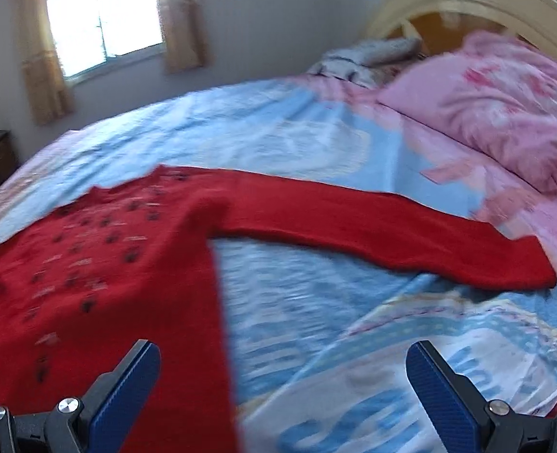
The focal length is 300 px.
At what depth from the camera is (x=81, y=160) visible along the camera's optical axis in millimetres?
733

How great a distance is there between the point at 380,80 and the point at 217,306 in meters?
1.12

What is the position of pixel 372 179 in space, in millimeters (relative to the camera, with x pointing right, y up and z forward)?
(132, 68, 402)

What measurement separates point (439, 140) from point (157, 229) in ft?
1.79

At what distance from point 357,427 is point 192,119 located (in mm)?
884

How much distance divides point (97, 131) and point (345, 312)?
1.30m

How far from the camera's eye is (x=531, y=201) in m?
0.33

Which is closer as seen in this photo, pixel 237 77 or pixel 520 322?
pixel 520 322

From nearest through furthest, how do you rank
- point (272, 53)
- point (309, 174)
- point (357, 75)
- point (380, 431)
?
1. point (380, 431)
2. point (309, 174)
3. point (357, 75)
4. point (272, 53)

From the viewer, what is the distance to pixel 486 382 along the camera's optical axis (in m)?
0.14

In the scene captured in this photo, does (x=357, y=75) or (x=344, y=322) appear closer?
(x=344, y=322)

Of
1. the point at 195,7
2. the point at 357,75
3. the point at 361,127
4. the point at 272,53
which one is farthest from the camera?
the point at 272,53

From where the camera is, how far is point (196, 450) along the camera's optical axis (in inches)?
6.07

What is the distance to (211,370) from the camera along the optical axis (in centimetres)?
19.9

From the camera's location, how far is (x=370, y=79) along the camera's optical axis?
104.2cm

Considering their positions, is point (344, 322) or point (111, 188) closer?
point (344, 322)

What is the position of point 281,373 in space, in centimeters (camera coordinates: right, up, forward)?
(0.2, -10.6, 19.8)

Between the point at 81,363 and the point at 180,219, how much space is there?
0.19m

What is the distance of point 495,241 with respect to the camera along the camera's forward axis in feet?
0.89

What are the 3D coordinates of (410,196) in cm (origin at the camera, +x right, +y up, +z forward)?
(16.9, 4.1, 35.5)

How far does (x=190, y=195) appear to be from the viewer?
1.319ft

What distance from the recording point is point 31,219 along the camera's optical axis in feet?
1.56

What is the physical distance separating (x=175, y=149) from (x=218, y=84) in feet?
5.64
